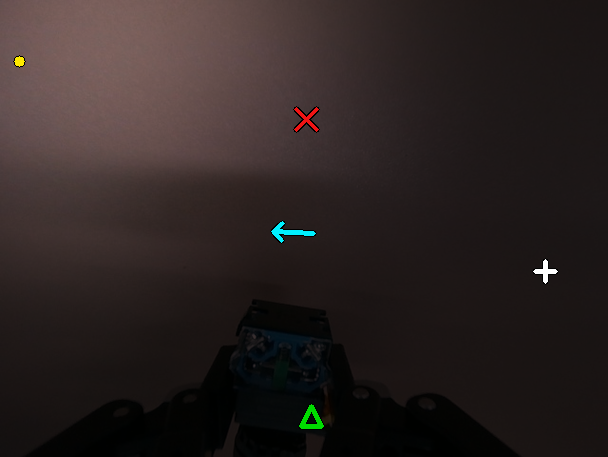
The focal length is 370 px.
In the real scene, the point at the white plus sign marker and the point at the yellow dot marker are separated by 288 mm, point to point.
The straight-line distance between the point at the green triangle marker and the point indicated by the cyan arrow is 93 mm.
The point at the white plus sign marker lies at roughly 200 mm from the camera.
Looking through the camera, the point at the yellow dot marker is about 173 mm away.
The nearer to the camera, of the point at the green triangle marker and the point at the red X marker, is the point at the green triangle marker.
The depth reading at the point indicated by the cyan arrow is 191 mm.
